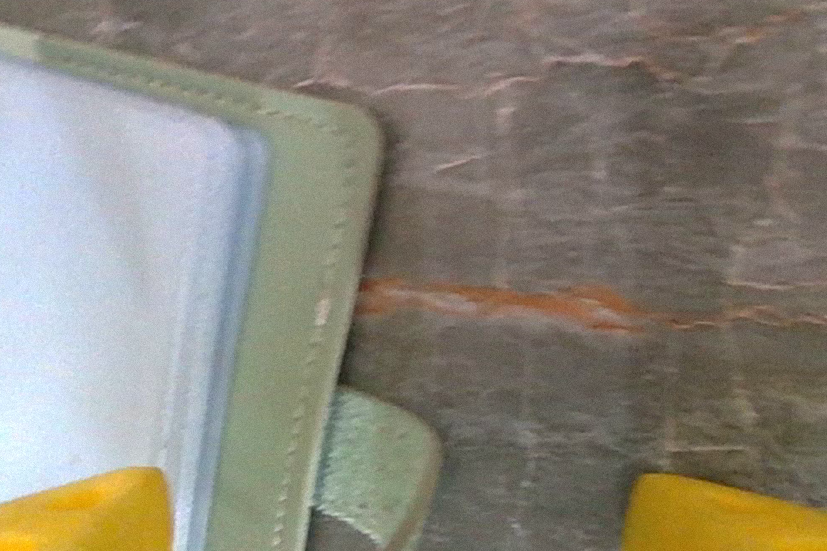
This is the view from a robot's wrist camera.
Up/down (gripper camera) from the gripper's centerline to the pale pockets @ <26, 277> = up
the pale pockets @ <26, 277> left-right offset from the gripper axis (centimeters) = left: 6.2
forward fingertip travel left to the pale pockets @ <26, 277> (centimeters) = 2.6
